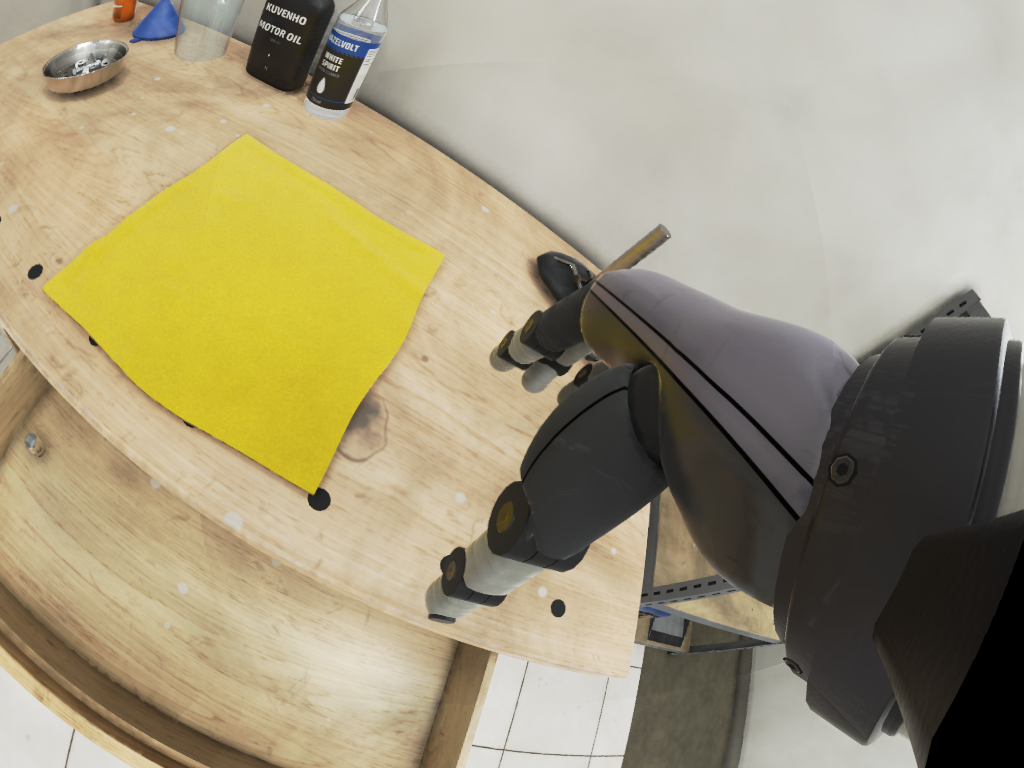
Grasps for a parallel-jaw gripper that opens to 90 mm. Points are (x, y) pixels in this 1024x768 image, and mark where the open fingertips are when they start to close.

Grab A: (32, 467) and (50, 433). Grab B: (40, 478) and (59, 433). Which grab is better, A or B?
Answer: A

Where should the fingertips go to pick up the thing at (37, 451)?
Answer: [[30, 462], [46, 433]]

